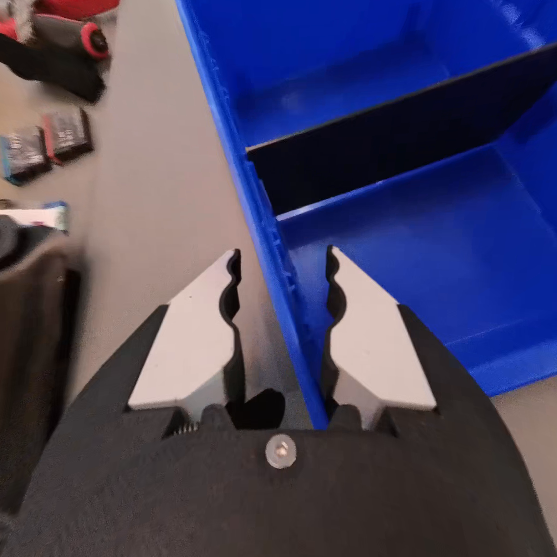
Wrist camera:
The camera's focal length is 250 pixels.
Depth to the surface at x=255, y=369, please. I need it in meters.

Roughly 0.181 m.

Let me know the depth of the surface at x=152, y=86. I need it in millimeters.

Roughly 253 mm.

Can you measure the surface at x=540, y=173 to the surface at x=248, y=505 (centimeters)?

Roughly 25.5 cm.

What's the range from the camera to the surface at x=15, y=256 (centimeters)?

Roughly 18.9 cm.

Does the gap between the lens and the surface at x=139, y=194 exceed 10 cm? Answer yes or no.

Yes.

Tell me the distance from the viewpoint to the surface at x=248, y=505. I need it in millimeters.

Roughly 43 mm.

